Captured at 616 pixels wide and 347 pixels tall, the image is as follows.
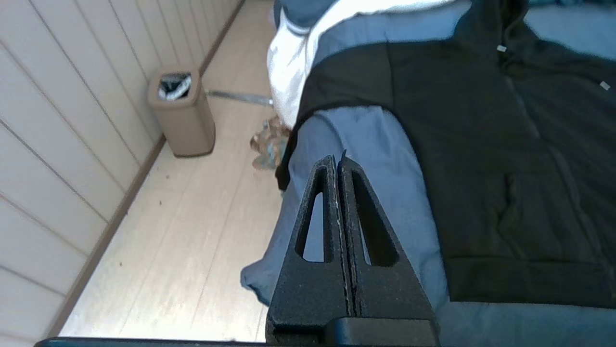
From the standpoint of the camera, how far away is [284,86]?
108.5 centimetres

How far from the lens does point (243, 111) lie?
60.38 inches

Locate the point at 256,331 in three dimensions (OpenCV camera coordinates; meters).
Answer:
(-0.153, 0.467, 0.970)

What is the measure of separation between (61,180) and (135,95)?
42.1 cm

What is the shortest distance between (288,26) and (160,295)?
3.152 feet

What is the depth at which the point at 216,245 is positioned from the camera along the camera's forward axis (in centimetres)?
113.2

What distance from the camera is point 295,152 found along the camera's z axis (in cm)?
68.4

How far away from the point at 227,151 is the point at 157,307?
672mm

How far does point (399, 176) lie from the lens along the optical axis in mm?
552

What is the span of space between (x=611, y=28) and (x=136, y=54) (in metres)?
1.51

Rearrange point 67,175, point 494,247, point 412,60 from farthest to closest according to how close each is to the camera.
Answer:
point 67,175 → point 412,60 → point 494,247

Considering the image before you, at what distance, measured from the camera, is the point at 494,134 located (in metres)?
0.60

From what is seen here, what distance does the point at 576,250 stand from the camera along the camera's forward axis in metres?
0.46

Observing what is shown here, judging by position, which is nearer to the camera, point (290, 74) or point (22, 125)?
point (22, 125)

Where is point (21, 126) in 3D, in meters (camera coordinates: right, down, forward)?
(-0.721, -0.137, 0.792)

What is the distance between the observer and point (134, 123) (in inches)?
47.03

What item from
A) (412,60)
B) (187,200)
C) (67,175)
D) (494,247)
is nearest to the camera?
(494,247)

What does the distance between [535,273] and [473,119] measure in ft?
1.01

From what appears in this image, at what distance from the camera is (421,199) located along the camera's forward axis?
530 mm

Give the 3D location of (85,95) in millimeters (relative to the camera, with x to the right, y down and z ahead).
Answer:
(-682, -264, 962)

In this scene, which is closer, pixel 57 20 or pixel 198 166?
pixel 57 20

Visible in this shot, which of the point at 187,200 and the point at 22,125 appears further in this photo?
the point at 187,200

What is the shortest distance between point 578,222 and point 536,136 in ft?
0.61
